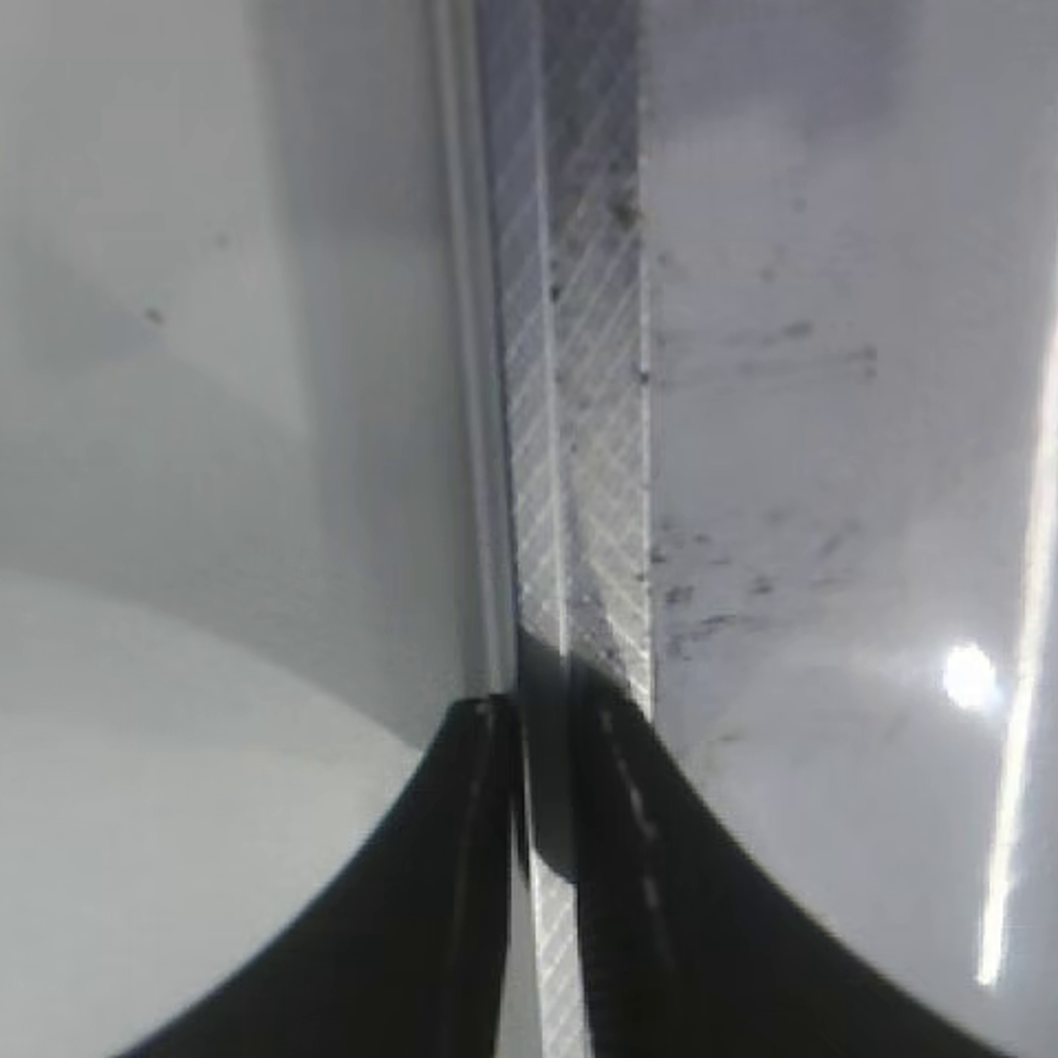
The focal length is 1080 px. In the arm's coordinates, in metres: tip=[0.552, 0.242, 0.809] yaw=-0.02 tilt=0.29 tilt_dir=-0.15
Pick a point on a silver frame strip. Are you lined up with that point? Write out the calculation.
Silver frame strip: at (580, 397)
Going straight down, the gripper lands at: (545, 778)
Error right in the picture: about 0.004 m
Error up in the picture: about 0.043 m
Picture right, in the arm's axes = (cos(yaw), sin(yaw)) = (cos(-0.02), sin(-0.02)) = (1.000, -0.020)
Picture up, in the arm's axes = (-sin(yaw), cos(yaw)) = (0.020, 1.000)
Move = error right * picture right + error up * picture up = 0.004 * (1.000, -0.020) + 0.043 * (0.020, 1.000) = (0.005, 0.043) m
Target = tip + move = (0.552, 0.242) + (0.005, 0.043) = (0.557, 0.285) m
Distance to move = sqrt(0.005^2 + 0.043^2) = 0.043 m
Lined up (within 0.02 m)? 0.043 >= 0.02, so no
